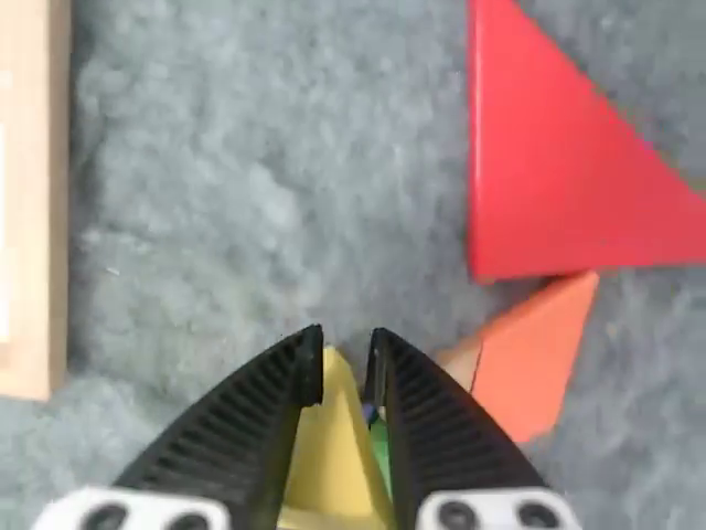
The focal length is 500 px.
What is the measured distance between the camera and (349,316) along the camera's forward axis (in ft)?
0.45

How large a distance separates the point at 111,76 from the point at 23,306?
62 mm

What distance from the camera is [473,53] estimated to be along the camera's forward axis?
0.361 feet

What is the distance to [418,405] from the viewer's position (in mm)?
99

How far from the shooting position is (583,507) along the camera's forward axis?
160 millimetres

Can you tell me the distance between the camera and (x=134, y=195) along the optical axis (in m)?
0.12

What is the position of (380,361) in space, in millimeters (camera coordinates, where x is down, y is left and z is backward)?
(24, -8, -116)

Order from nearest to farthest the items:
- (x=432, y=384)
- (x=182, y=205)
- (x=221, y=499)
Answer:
(x=221, y=499), (x=432, y=384), (x=182, y=205)

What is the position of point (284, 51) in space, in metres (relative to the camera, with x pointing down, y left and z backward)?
(-0.047, 0.014, -0.114)

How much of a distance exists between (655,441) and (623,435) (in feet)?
0.03

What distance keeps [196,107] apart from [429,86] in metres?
0.06

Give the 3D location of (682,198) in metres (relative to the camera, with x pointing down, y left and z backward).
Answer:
(-0.014, -0.079, -0.118)

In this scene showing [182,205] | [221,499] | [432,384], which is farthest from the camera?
[182,205]

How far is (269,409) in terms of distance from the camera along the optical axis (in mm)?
95

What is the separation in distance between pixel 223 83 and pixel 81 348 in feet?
0.27

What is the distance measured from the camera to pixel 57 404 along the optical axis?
5.69 inches

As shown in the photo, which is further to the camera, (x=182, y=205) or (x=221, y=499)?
(x=182, y=205)

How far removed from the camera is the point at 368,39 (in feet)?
0.37

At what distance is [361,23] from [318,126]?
0.96 inches

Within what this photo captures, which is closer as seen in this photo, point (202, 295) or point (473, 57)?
point (473, 57)

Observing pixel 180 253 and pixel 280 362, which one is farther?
pixel 180 253

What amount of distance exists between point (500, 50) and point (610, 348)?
8.7 centimetres

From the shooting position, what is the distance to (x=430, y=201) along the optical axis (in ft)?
0.41
